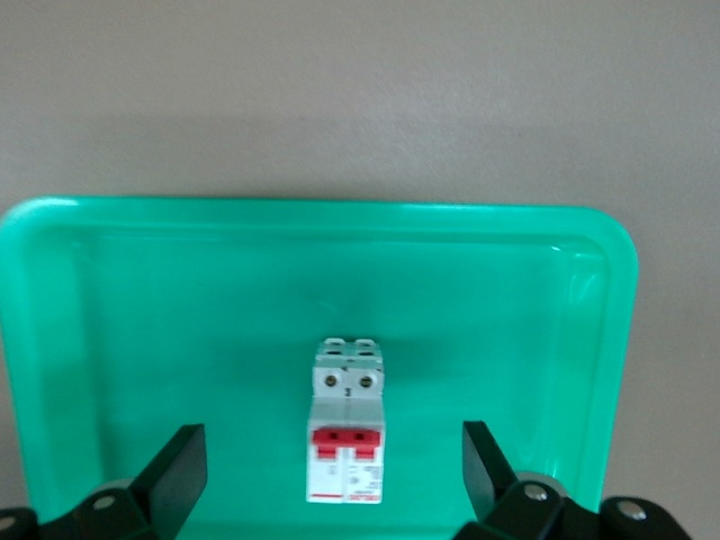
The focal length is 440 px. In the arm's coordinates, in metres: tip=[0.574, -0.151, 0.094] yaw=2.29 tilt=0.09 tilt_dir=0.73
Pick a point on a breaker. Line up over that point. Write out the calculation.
Breaker: pixel (350, 438)
Going straight down, the gripper lands at: (340, 356)
Offset right in the picture ≈ 0.005 m
Offset up in the picture ≈ -0.026 m
Picture right, in the arm's axes = (cos(yaw), sin(yaw)) = (cos(2.29), sin(2.29)) = (-0.659, 0.752)
Picture up, in the arm's axes = (-sin(yaw), cos(yaw)) = (-0.752, -0.659)
Move = offset right * picture right + offset up * picture up = 0.005 * (-0.659, 0.752) + (-0.026) * (-0.752, -0.659) = (0.016, 0.021) m
Target = tip + move = (0.574, -0.151) + (0.016, 0.021) = (0.590, -0.130) m
Distance to move = sqrt(0.016^2 + 0.021^2) = 0.026 m
Already lined up (within 0.02 m)? 0.026 >= 0.02, so no
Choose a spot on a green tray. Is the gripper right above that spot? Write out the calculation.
Green tray: pixel (80, 293)
Going straight down, the gripper lands at: (340, 356)
Offset right in the picture ≈ -0.151 m
Offset up in the picture ≈ 0.031 m
Picture right, in the arm's axes = (cos(yaw), sin(yaw)) = (cos(2.29), sin(2.29)) = (-0.659, 0.752)
Picture up, in the arm's axes = (-sin(yaw), cos(yaw)) = (-0.752, -0.659)
Move = offset right * picture right + offset up * picture up = -0.151 * (-0.659, 0.752) + 0.031 * (-0.752, -0.659) = (0.076, -0.134) m
Target = tip + move = (0.574, -0.151) + (0.076, -0.134) = (0.650, -0.285) m
Distance to move = sqrt(0.076^2 + (-0.134)^2) = 0.154 m
Lined up (within 0.02 m)? 0.154 >= 0.02, so no
